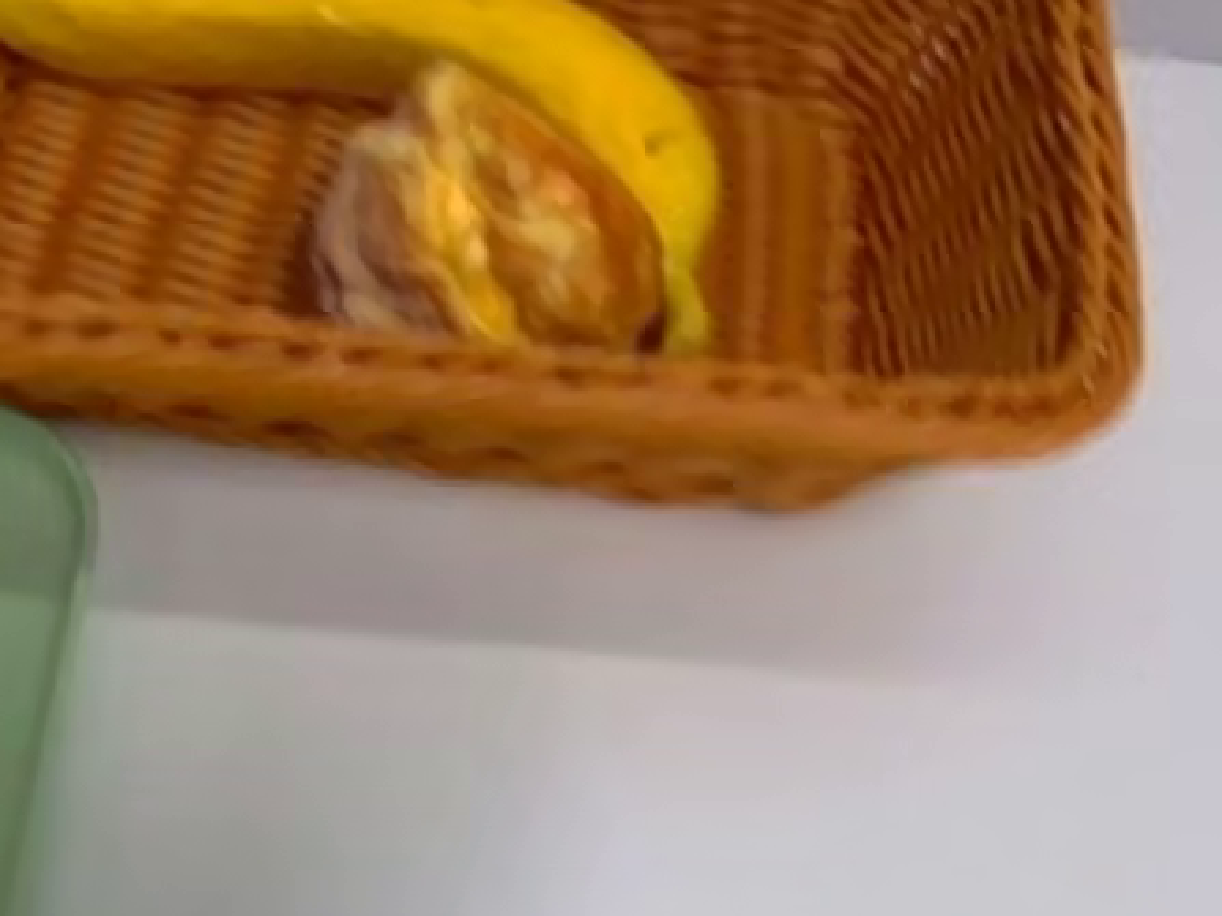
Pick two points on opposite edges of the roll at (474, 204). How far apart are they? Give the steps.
Real size: about 6.8 cm
Edge pixels: (329, 183), (642, 230)
Size in the image = sqrt((642 - 329)^2 + (230 - 183)^2) = 317 px
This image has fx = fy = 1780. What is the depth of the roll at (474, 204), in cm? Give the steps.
Depth = focal length * real size / size in the image = 1780 * 6.8 / 317 = 38.2 cm
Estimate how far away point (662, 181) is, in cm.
41.1
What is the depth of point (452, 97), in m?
0.377
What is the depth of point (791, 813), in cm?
39.2
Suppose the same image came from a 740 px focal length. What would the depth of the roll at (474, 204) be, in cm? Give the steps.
Depth = focal length * real size / size in the image = 740 * 6.8 / 317 = 15.9 cm
